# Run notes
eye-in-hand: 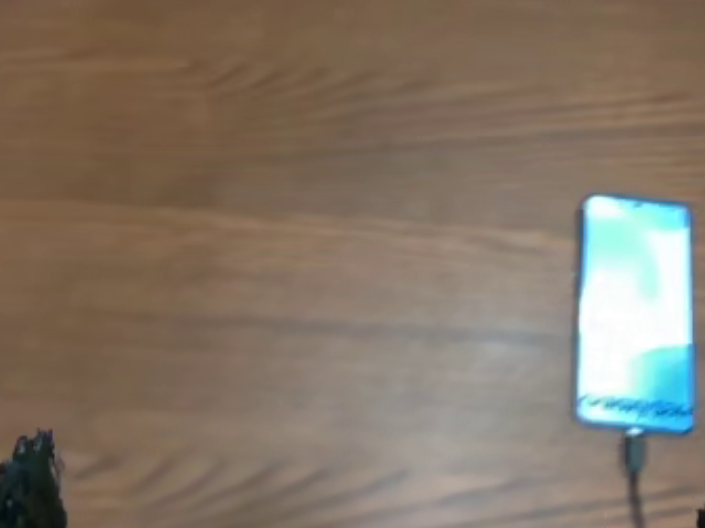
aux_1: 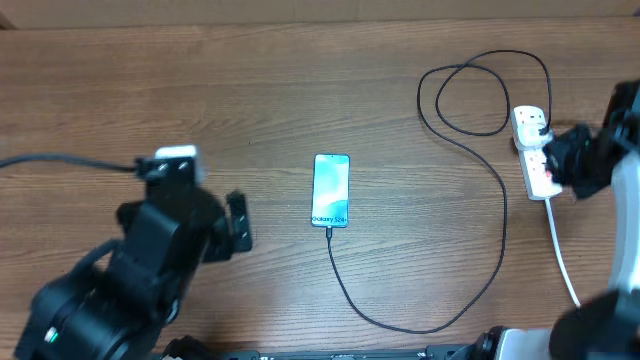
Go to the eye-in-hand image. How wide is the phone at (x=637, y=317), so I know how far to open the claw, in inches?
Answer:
3.1 inches, roughly.
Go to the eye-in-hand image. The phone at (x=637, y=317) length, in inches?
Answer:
around 6.4 inches
